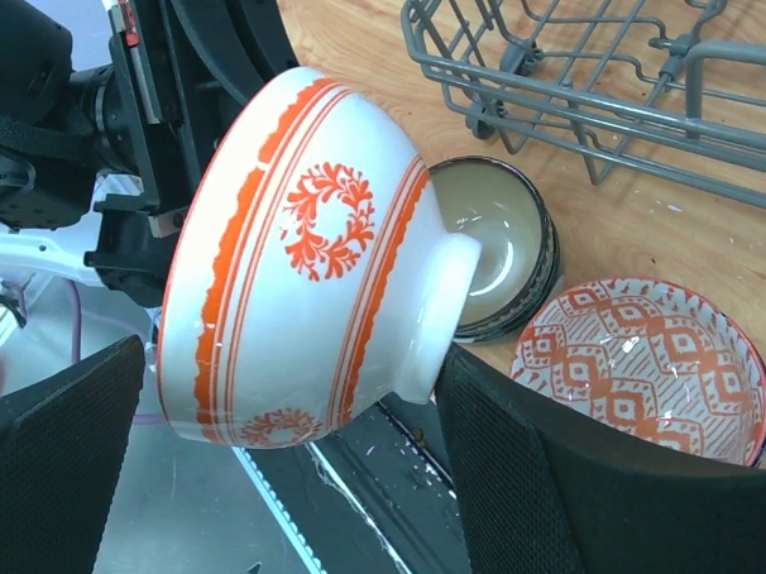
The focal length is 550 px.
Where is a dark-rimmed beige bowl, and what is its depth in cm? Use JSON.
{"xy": [492, 230], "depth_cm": 36.9}
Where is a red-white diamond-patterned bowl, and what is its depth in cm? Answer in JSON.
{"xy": [649, 364], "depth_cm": 30.0}
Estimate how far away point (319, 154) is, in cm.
11.9
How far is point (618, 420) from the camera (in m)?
0.305
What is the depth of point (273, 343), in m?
0.117
